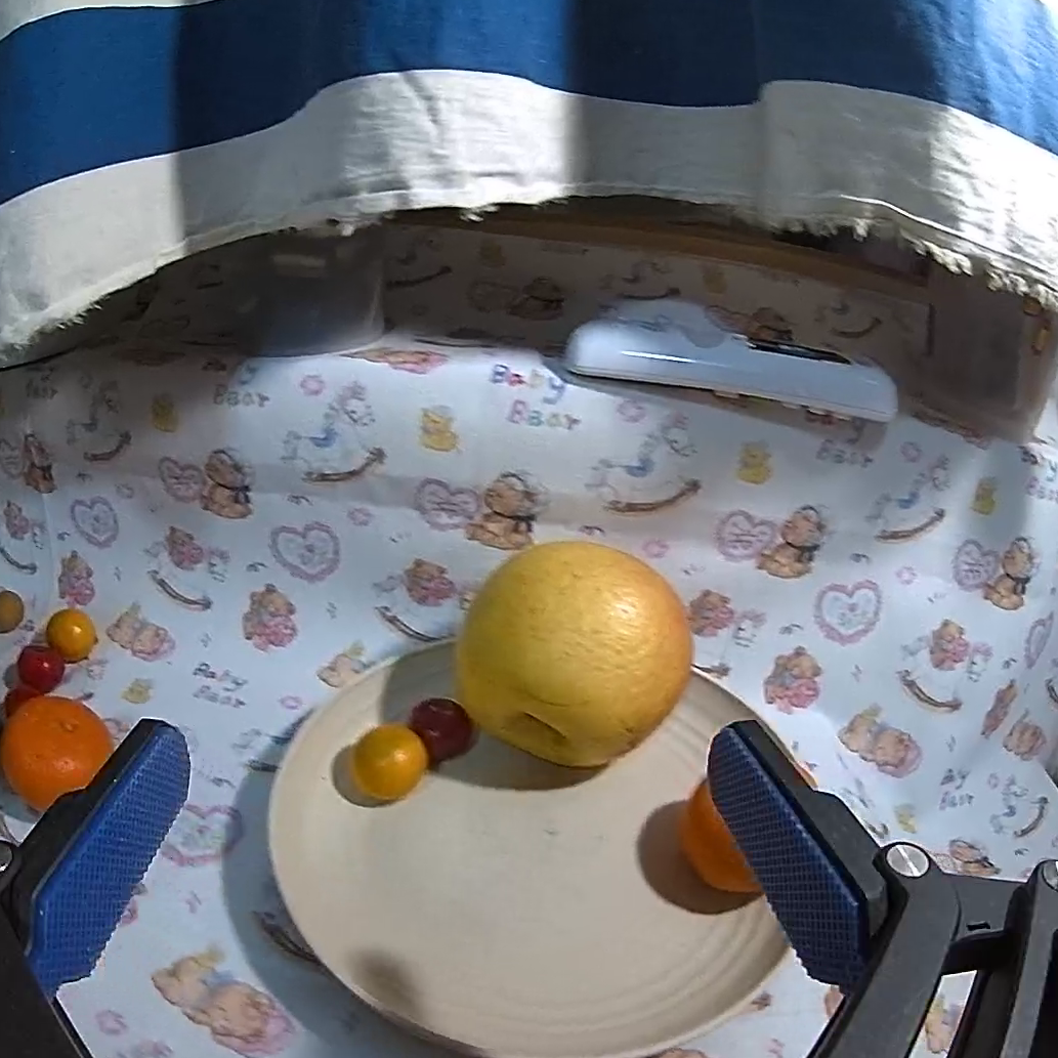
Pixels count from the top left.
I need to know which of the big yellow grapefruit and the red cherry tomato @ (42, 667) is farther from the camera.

The red cherry tomato

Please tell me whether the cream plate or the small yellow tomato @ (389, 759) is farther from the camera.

The small yellow tomato

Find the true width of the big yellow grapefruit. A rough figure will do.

Roughly 3 inches

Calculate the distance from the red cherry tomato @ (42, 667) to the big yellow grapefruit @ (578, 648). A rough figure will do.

Roughly 10 inches

